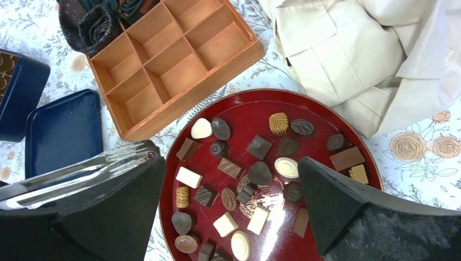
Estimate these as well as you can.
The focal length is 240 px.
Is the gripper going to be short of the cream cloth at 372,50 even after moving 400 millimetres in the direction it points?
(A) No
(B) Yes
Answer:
(A) No
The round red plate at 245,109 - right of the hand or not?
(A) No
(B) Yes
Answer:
(B) Yes
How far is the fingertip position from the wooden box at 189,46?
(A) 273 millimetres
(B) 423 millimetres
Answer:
(A) 273 millimetres
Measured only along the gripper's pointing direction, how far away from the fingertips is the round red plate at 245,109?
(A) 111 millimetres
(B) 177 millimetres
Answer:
(B) 177 millimetres
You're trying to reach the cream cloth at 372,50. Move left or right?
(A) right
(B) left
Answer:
(A) right
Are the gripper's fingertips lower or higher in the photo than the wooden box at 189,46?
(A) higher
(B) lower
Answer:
(B) lower
